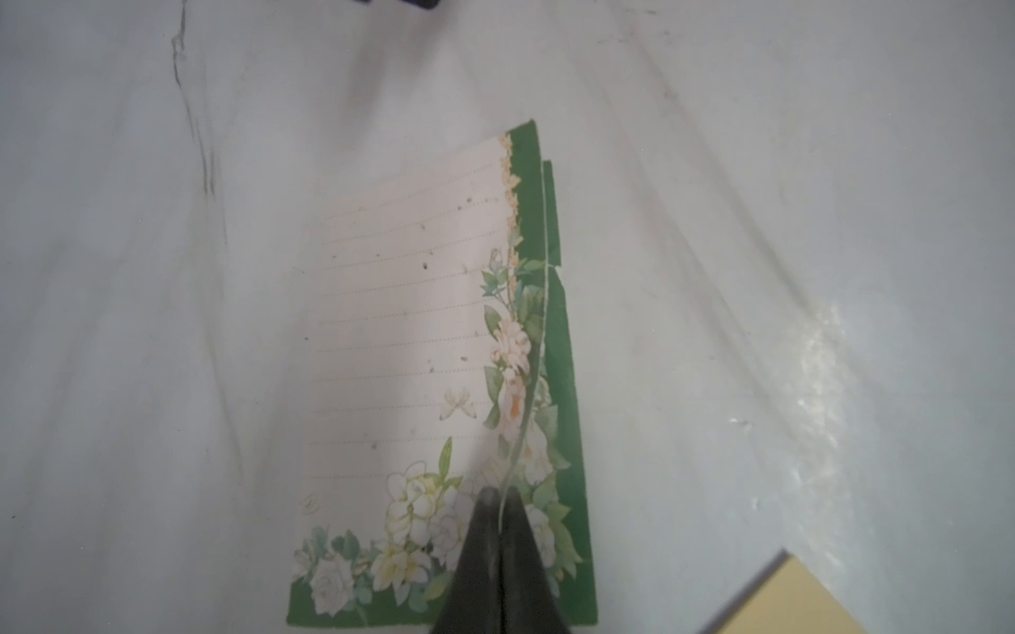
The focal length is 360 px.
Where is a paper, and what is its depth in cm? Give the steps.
Location: (439, 362)
Edge pixels: (313, 376), (572, 373)
Span in the image = √((572 - 313)² + (376 - 373)²) = 259 px
Real span ≈ 8.4 cm
Distance from the camera = focal length · real span / span in the image = 360 · 8.4 / 259 = 11.7 cm
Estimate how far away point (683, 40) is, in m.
0.120
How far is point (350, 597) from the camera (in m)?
0.100
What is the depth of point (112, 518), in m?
0.123
